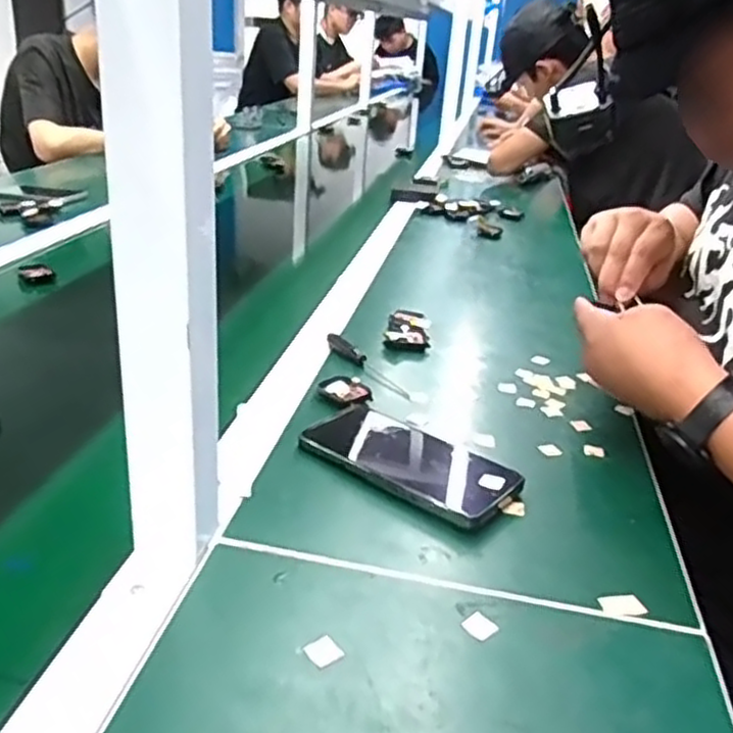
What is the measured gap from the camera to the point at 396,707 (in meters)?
0.37

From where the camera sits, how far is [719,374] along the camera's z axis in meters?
0.54

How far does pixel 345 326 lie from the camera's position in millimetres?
789

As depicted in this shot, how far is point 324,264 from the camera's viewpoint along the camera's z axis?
92.16 inches

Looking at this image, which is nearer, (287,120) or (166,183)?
(166,183)

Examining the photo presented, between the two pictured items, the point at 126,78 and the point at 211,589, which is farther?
the point at 211,589

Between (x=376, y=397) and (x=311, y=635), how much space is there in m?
0.29

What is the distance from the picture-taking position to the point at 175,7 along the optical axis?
12.57 inches

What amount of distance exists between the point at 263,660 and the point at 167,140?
0.27 meters

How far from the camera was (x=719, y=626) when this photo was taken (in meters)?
0.63

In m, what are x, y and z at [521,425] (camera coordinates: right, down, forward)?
(0.137, 0.052, 0.650)

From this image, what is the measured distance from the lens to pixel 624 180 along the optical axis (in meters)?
1.61

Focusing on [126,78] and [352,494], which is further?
[352,494]

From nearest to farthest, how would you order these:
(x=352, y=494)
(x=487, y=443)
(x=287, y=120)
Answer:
(x=352, y=494)
(x=487, y=443)
(x=287, y=120)

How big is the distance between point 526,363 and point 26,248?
2.132 ft

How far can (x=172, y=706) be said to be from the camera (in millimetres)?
356

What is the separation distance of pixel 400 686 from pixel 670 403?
0.989 ft

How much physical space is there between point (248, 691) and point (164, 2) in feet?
1.07

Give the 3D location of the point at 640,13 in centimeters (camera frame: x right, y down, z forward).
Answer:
(19.2, -24.8, 51.7)

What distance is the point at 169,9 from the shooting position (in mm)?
319

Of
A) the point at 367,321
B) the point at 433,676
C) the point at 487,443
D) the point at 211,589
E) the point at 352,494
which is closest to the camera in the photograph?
the point at 433,676

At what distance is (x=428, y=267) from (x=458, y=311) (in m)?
0.16

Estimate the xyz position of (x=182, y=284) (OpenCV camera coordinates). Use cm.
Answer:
(-9.3, -4.2, 37.4)
